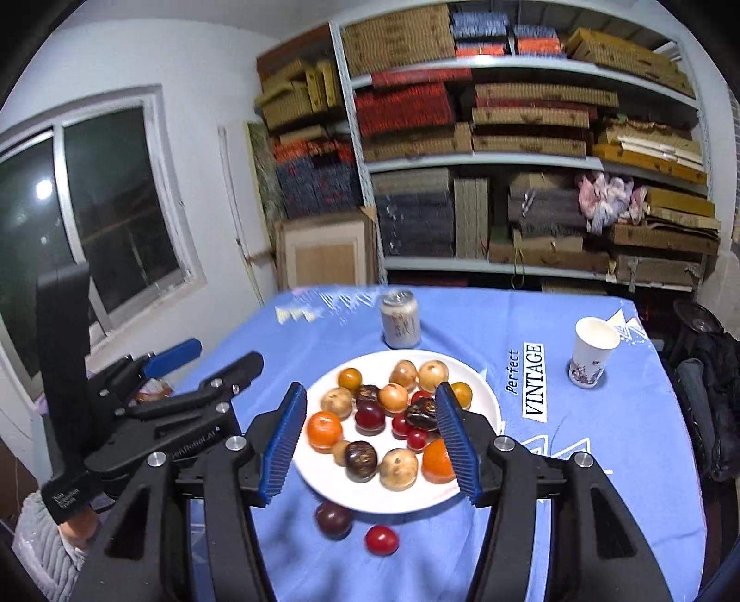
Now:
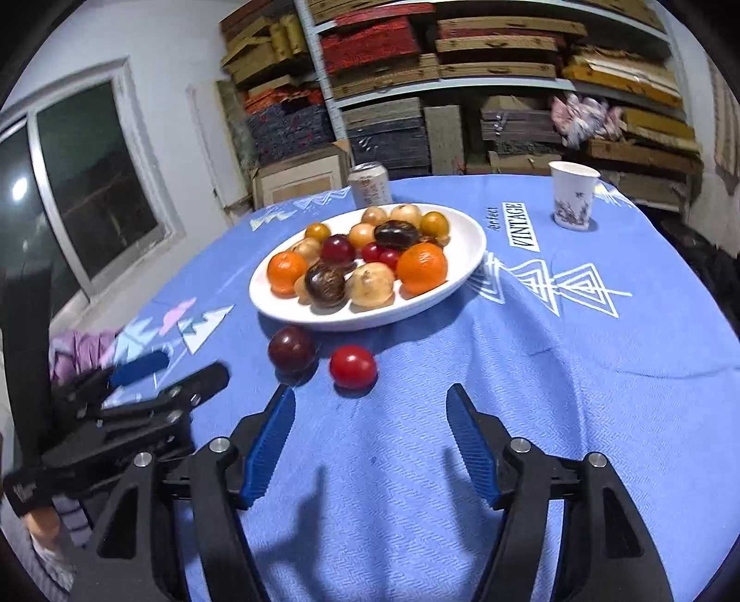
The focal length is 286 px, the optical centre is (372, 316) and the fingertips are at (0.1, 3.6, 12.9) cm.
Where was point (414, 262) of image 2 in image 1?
[437, 458]
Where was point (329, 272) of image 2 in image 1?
[365, 453]
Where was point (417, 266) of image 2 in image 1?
[439, 462]
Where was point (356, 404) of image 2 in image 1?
[381, 561]
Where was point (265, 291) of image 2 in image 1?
[304, 442]
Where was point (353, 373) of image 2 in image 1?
[382, 547]
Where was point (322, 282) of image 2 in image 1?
[358, 462]
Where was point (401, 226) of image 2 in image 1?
[430, 409]
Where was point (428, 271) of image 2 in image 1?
[447, 467]
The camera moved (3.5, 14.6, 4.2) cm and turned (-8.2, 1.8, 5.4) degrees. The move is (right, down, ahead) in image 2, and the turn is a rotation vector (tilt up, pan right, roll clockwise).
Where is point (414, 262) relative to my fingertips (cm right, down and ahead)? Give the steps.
Match in image 1: (437, 458)
Lens distortion: too large to triangulate
Estimated depth ≈ 23.5 cm
Right of the camera ≈ 3.6 cm
Down from the camera ≈ -4.5 cm
From the fingertips = (right, down, depth) - fingertips = (3.6, -4.5, 23.5) - (0.1, 3.6, 12.9) = (3.5, -8.1, 10.6) cm
Between the fingers? no
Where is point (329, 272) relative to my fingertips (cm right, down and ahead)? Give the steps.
Match in image 1: (365, 453)
Lens distortion: too large to triangulate
Estimated depth ≈ 25.7 cm
Right of the camera = (x - centre x) * depth / focal length = (329 - 372) * 25.7 / 286 = -3.9 cm
Down from the camera = (y - centre y) * depth / focal length = (272 - 316) * 25.7 / 286 = -4.0 cm
From the fingertips = (right, down, depth) - fingertips = (-3.9, -4.0, 25.7) - (0.1, 3.6, 12.9) = (-4.0, -7.6, 12.8) cm
Between the fingers? no
